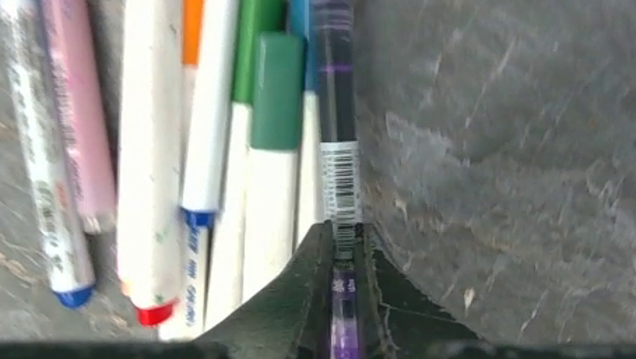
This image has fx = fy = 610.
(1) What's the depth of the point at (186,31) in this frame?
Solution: around 16.0 centimeters
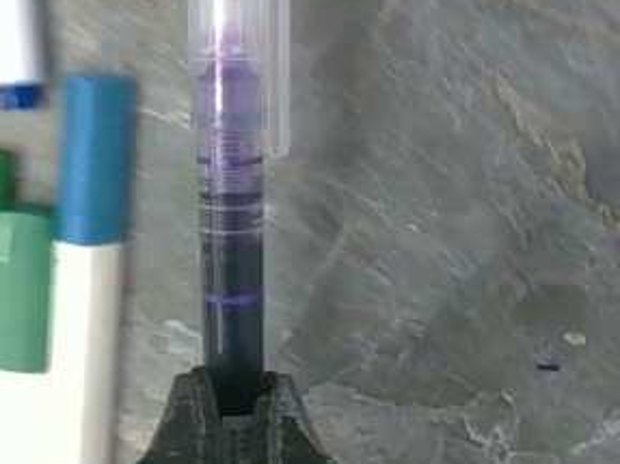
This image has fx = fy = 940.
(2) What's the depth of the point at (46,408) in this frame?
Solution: around 17.2 centimeters
